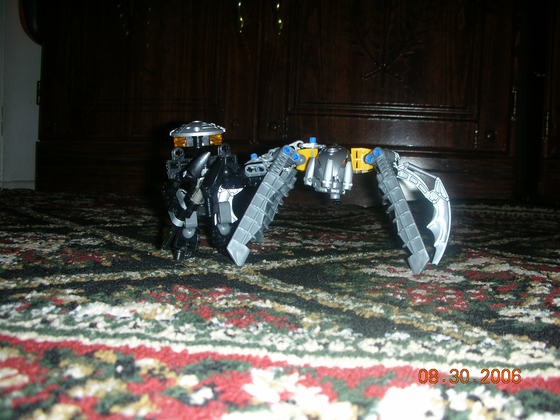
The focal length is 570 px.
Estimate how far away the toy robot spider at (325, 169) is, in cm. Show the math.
Edge pixels: (162, 189), (451, 214)
True span ~ 22.0 cm
Span in the image = sqrt((451 - 162)**2 + (214 - 189)**2) = 290 px
Depth = focal length * true span / span in the image = 570 * 22.0 / 290 = 43.2 cm
